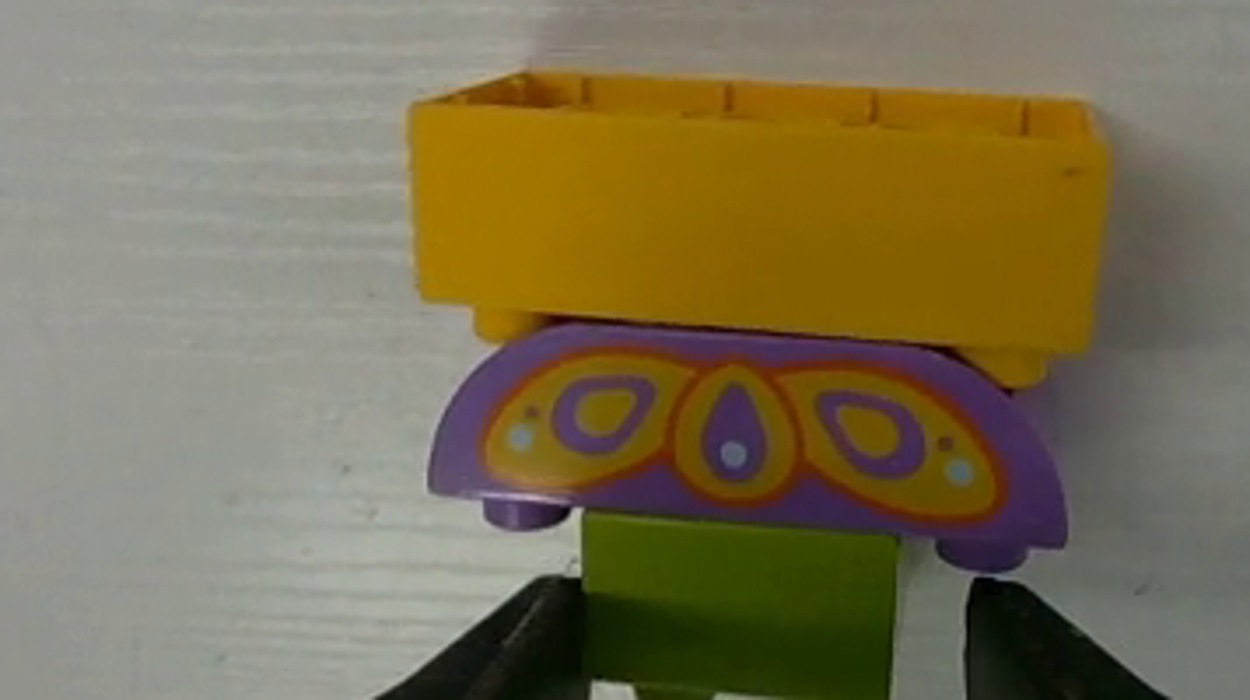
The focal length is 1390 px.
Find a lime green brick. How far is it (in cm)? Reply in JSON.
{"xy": [702, 607], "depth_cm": 13.8}
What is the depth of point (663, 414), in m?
0.13
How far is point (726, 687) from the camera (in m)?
0.14
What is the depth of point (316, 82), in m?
0.16
